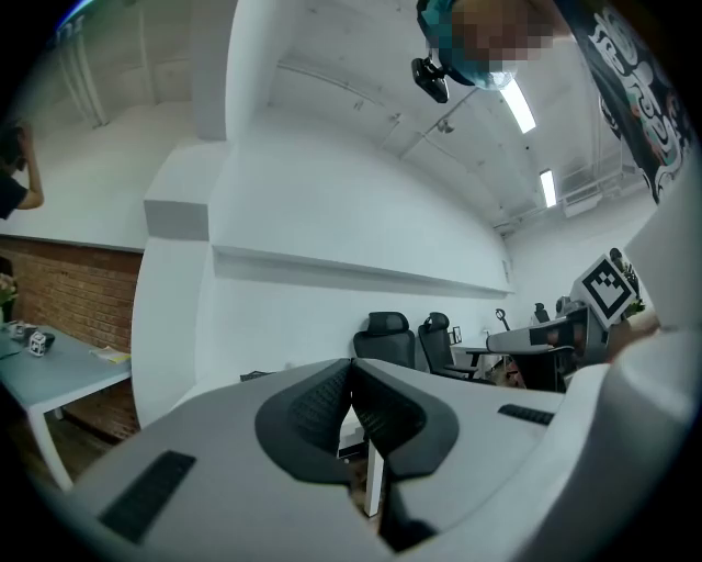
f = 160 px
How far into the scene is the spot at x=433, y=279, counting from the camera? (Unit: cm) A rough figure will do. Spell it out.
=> One hundred sixty-nine centimetres.
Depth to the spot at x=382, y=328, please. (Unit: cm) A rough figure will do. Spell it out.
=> One hundred twenty-seven centimetres.
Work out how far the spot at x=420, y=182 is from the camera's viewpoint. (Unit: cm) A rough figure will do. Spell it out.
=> Two hundred two centimetres.
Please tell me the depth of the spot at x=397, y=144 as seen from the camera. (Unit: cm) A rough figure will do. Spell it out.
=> One hundred eighty-five centimetres.
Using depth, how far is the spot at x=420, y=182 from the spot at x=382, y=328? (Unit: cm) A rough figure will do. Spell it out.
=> Two hundred two centimetres.
